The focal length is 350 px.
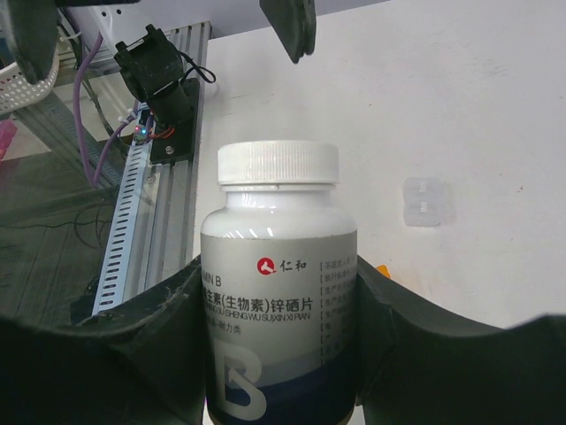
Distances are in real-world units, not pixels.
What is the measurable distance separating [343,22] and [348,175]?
382 millimetres

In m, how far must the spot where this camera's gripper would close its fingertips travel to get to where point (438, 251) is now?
0.293

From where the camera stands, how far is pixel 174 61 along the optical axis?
1.604ft

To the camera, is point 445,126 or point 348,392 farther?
point 445,126

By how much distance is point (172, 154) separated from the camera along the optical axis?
0.537 m

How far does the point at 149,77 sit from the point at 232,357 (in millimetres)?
481

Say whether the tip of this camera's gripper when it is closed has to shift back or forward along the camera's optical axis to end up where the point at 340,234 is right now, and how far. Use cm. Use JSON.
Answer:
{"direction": "back", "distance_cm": 5.3}

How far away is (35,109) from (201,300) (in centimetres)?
81.6

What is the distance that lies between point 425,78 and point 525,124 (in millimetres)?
161

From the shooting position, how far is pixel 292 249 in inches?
3.52

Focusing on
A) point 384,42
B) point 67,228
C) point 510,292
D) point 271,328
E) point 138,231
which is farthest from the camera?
point 384,42

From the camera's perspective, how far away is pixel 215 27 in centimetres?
77.6

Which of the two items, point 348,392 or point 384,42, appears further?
point 384,42

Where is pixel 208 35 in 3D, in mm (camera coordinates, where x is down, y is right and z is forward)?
(-385, -164, 737)

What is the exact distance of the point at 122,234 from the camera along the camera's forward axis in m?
0.481

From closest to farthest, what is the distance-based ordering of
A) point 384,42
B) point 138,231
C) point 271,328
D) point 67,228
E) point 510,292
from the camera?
point 271,328
point 510,292
point 138,231
point 67,228
point 384,42

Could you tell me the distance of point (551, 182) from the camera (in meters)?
0.405

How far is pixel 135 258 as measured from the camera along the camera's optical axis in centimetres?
45.4

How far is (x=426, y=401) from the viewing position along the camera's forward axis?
2.54 inches

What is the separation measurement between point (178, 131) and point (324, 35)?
33.5cm

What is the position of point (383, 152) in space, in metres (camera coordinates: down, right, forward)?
(-0.086, 0.136, 0.473)

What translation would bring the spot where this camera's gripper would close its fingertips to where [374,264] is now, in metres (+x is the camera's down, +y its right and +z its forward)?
(0.038, 0.103, 0.239)

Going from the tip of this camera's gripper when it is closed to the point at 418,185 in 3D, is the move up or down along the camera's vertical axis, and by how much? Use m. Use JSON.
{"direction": "up", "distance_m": 0.053}

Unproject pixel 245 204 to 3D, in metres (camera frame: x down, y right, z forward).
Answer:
(-0.003, -0.011, 0.098)

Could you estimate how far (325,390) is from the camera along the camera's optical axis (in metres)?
0.096

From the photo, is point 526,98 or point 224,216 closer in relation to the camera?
point 224,216

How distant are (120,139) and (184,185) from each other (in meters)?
0.195
